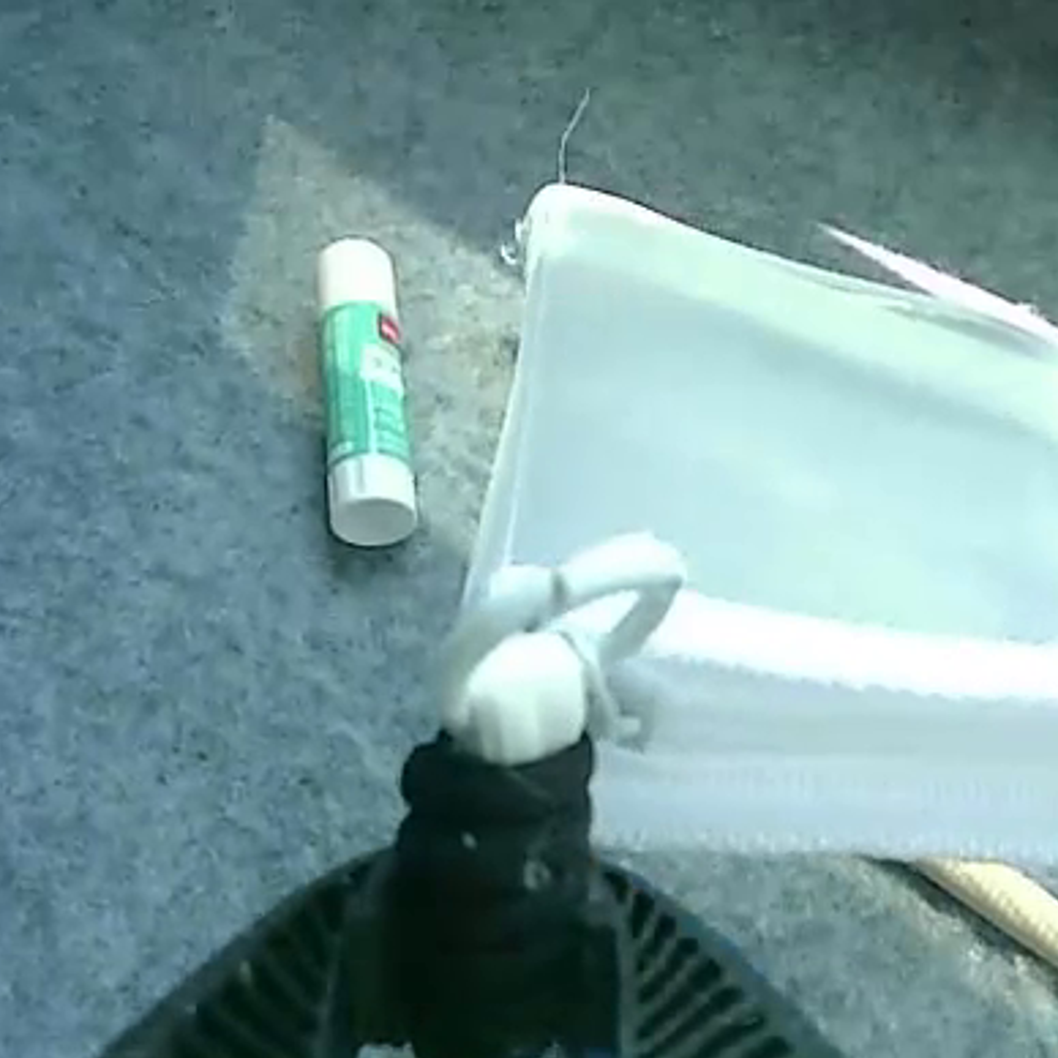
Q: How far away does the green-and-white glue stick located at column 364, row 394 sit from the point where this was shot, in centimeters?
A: approximately 28.8 centimeters
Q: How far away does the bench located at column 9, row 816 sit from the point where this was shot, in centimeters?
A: approximately 25.9 centimeters
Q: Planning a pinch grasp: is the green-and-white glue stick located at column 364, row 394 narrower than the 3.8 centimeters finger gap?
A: yep
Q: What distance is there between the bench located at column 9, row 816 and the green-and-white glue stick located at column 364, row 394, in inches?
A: approximately 4.8 inches
